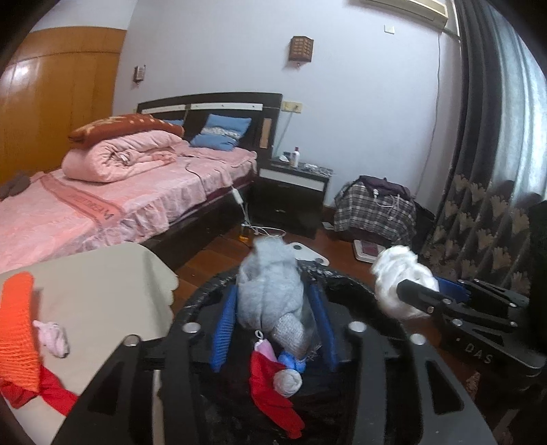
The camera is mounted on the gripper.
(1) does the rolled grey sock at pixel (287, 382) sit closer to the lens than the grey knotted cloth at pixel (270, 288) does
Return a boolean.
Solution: false
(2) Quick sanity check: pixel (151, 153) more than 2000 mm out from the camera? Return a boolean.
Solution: false
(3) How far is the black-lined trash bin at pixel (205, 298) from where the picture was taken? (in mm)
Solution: about 260 mm
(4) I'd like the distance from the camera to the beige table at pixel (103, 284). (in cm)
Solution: about 25.8 cm
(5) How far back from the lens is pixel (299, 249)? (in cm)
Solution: about 134.5 cm
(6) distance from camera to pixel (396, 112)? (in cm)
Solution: about 123.2 cm
